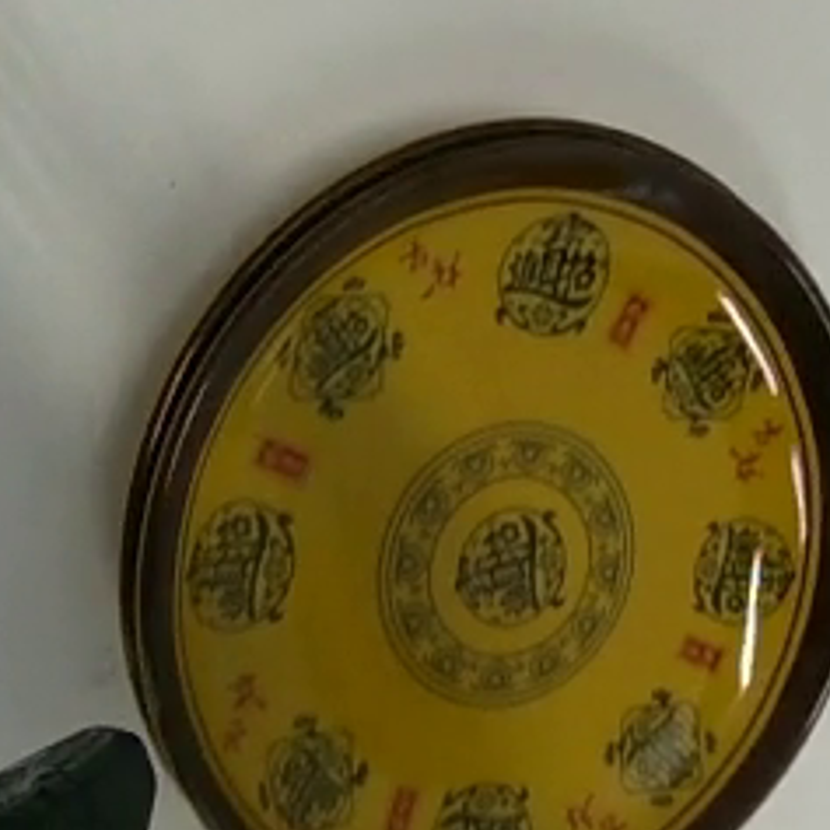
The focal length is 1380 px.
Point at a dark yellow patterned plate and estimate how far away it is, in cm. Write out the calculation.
Pixel: (502, 527)
Opposite edges: (212, 822), (784, 250)
Span in the image = √((784 − 212)² + (822 − 250)²) = 809 px
Physical span ≈ 15.0 cm
Distance = focal length × physical span / span in the image = 1380 × 15.0 / 809 = 25.6 cm
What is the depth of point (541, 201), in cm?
23.7
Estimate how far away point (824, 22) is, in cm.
27.3
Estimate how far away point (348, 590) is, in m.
0.246
